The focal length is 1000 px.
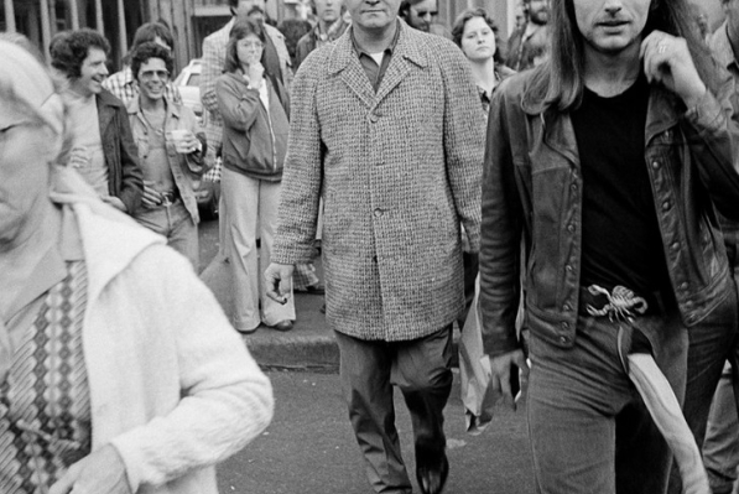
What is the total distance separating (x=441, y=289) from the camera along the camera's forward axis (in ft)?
13.0

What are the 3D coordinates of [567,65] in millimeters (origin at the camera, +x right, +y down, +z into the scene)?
(540, -498, 2743)

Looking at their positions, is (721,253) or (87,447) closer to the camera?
(87,447)

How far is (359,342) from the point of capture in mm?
4009

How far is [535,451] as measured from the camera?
109 inches

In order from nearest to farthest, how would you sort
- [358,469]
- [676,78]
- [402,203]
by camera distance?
1. [676,78]
2. [402,203]
3. [358,469]

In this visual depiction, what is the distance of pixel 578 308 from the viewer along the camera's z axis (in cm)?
274

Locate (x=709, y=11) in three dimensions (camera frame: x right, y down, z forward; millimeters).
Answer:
(2681, -1857, 7964)

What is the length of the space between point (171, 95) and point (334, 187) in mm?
2617

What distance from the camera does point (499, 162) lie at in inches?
116

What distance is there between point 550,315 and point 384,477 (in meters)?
1.48

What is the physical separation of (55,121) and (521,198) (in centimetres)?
144

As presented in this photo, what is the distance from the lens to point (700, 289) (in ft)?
8.93

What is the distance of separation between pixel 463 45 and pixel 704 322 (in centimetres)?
321

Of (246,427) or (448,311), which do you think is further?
(448,311)

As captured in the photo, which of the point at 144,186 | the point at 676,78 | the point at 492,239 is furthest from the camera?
the point at 144,186

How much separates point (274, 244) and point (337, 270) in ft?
0.95

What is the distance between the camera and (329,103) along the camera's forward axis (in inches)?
155

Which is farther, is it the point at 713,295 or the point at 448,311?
the point at 448,311

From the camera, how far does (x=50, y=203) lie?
2010 millimetres

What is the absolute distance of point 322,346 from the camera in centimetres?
635

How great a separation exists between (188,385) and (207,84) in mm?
5008

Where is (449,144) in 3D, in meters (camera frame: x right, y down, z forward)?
(0.32, -0.41, 3.95)
